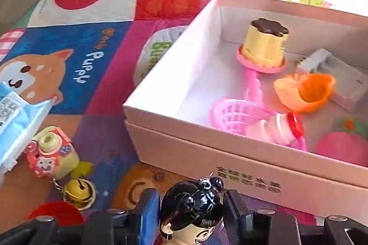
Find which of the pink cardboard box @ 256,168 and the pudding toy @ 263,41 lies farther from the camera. The pudding toy.
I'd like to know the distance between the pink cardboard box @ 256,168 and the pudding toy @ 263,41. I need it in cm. 15.3 cm.
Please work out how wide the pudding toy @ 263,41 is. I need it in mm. 42 mm.
